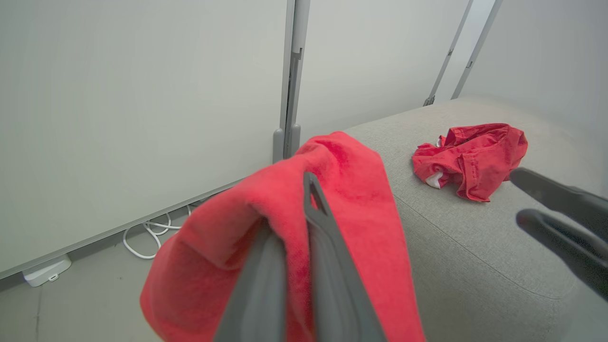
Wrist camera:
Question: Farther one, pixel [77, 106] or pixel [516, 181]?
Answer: For pixel [77, 106] versus pixel [516, 181], the deeper object is pixel [77, 106].

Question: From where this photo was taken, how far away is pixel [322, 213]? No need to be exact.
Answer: Pixel [322, 213] is at a depth of 8 cm.

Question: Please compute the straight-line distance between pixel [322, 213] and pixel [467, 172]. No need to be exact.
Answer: Going straight from pixel [322, 213] to pixel [467, 172] covers 41 cm.

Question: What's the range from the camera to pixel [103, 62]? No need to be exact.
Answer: Pixel [103, 62] sits 42 cm from the camera.

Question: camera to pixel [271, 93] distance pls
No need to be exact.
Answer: Along the camera's viewing axis, pixel [271, 93] is 71 cm out.

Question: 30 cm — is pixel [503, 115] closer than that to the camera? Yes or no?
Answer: no

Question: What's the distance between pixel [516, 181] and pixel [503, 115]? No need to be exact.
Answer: distance from pixel [516, 181] to pixel [503, 115] is roughly 91 cm

